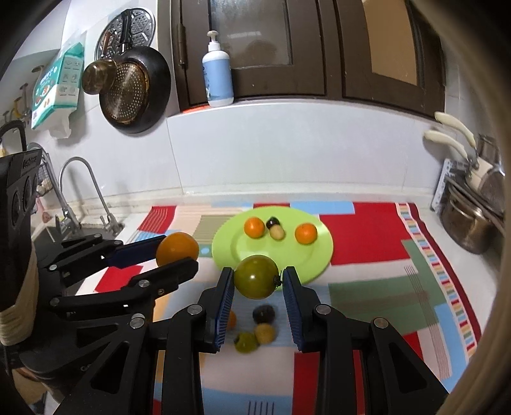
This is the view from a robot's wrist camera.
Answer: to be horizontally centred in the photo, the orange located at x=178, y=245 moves right.
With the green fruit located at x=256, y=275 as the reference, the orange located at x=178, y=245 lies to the left in the picture.
